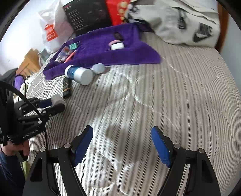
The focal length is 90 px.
Relative to the camera, the grey-and-white striped bedspread near (173, 93) is deeper than the spot at (109, 167) by 3 centimetres.
The distance of the spot at (109, 167) from the spot at (166, 96) is about 15 centimetres.
The camera depth at the spot at (103, 177) is 11 centimetres.
From the camera's viewpoint, the closer of the spot at (120, 40) and the spot at (187, 106) is the spot at (187, 106).
